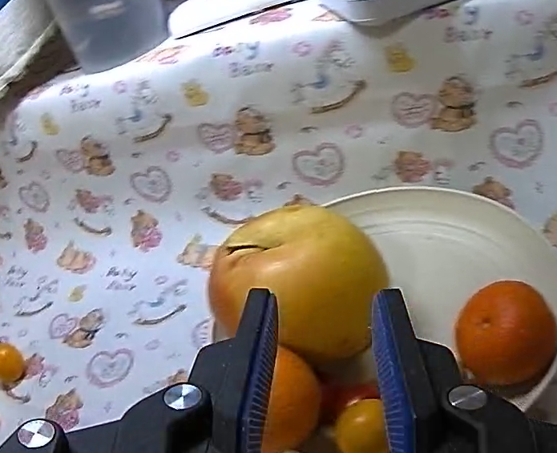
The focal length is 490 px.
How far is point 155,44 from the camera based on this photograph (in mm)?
333

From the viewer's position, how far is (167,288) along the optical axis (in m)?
0.353

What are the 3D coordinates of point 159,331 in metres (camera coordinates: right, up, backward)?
(-0.081, -0.071, -0.321)

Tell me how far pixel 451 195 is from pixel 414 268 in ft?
0.181

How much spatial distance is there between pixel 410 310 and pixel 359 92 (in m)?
0.133

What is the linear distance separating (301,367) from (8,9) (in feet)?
1.072

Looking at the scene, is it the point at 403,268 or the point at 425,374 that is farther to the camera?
the point at 403,268

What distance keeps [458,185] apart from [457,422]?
257 mm

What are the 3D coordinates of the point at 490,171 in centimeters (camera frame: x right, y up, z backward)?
(13.7, 3.4, -29.7)

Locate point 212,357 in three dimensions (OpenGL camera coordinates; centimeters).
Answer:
(-1.3, -2.6, -9.6)

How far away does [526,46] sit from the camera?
0.244m

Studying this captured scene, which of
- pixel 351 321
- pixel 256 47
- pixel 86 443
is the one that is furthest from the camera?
pixel 256 47

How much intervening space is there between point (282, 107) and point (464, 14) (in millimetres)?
127

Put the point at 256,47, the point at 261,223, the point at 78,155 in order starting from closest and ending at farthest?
the point at 261,223
the point at 256,47
the point at 78,155

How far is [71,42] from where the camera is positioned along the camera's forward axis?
0.329m

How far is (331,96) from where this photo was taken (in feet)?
0.962

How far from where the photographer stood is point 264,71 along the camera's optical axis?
292 mm

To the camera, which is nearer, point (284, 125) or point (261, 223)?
point (261, 223)

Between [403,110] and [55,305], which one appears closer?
[403,110]

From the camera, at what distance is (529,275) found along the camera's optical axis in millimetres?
252

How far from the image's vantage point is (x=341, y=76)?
283 millimetres

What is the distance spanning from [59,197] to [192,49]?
0.194 metres

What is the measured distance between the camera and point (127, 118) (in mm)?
332
